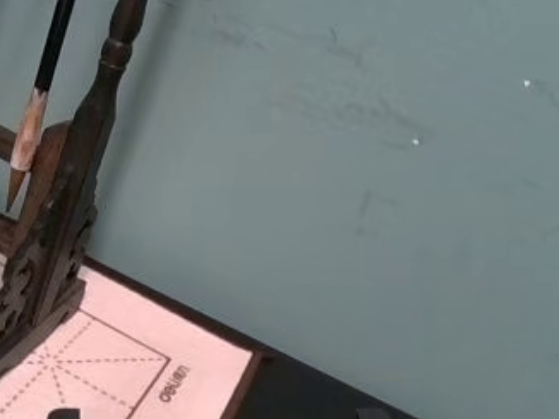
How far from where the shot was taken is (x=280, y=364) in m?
0.413

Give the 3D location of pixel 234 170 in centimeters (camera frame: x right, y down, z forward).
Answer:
(-2.8, -2.3, 41.3)

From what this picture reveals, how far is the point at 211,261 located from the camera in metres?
0.431

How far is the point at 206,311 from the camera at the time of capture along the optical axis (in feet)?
1.443

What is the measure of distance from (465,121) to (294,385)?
0.178m

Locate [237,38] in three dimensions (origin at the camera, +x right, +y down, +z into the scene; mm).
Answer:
(-25, -98, 388)

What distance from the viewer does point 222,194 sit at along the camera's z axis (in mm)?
418

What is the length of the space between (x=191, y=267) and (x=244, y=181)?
0.068 meters

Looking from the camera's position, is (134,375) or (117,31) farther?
(134,375)

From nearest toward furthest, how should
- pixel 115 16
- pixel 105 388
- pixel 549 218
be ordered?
1. pixel 115 16
2. pixel 105 388
3. pixel 549 218

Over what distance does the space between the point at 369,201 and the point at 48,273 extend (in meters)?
0.193

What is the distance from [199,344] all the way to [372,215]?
128 millimetres

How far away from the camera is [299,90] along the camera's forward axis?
1.288 feet

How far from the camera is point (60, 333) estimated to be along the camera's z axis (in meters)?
0.355

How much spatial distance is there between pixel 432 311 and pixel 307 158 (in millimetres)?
120

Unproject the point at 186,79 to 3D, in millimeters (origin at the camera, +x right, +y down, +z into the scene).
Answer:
(-56, -77, 400)

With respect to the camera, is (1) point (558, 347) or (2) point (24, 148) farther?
(1) point (558, 347)

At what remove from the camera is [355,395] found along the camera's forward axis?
0.418 m

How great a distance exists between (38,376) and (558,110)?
303mm

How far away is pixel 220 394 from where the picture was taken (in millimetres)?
367

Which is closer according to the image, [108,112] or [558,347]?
[108,112]

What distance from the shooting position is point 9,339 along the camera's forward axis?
11.89 inches

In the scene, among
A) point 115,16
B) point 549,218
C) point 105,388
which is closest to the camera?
point 115,16
